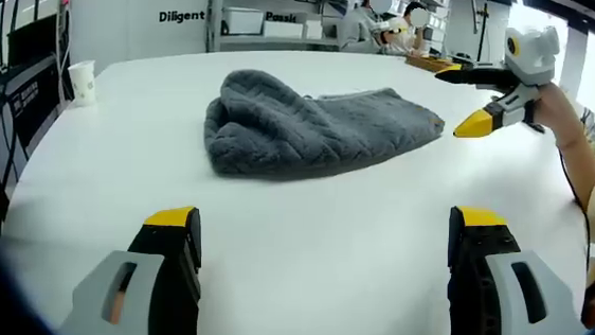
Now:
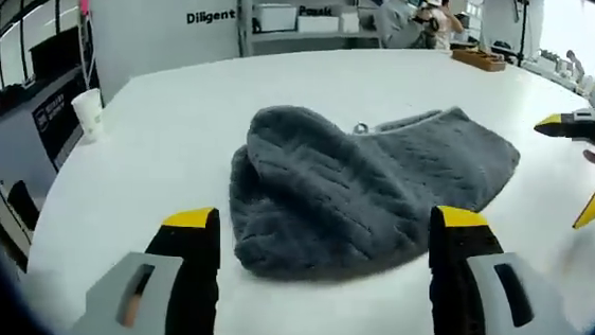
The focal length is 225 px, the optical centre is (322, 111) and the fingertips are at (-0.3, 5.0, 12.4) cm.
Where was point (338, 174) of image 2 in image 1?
[284, 109]
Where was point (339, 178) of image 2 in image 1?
[284, 111]
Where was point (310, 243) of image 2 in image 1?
[261, 143]
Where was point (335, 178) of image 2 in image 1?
[281, 110]
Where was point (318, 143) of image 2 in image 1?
[271, 92]
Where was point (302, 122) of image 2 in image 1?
[261, 80]
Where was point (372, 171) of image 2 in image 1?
[308, 110]
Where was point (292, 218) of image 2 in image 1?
[249, 131]
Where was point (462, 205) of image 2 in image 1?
[381, 142]
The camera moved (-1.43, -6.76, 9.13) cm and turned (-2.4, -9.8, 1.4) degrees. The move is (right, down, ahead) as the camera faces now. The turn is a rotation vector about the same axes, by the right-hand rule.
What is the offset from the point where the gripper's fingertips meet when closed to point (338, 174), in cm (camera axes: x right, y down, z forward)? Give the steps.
Same point in image 1: (284, 109)
Lens distortion: small
With the camera's turn undone = (284, 109) rotated by (2.4, 9.8, -1.4) degrees = (323, 100)
Parallax in y = 100 - 174 = -74 px
Pixels from centre = 100 - 111 = -11 px
Depth = (focal length * move down - pixels from centre * move ahead) / parallax = (225 * (-6.76) - (-11) * 9.13) / (-74) = (-1521 - (-100.43)) / (-74) = -1420.57 / (-74) = 19.2 cm
Right of the camera ~ 1.4 cm
Down from the camera ~ 5.6 cm
From the fingertips = (right, down, depth) - fingertips = (1.4, 5.6, 19.2) - (-0.3, 5.0, 12.4) = (1.7, 0.6, 6.8) cm
Between the fingers? no
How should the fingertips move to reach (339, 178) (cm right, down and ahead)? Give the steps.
Same point in image 1: (284, 111)
Lens distortion: small
With the camera's turn undone = (284, 111) rotated by (2.4, 9.8, -1.4) degrees = (323, 102)
Parallax in y = 102 - 178 = -76 px
Pixels from centre = 102 - 111 = -9 px
Depth = (focal length * move down - pixels from centre * move ahead) / parallax = (225 * (-6.76) - (-9) * 9.13) / (-76) = (-1521 - (-82.17)) / (-76) = -1438.83 / (-76) = 18.9 cm
Right of the camera ~ 1.5 cm
Down from the camera ~ 5.8 cm
From the fingertips = (right, down, depth) - fingertips = (1.5, 5.8, 18.9) - (-0.3, 5.0, 12.4) = (1.8, 0.8, 6.5) cm
Between the fingers? no
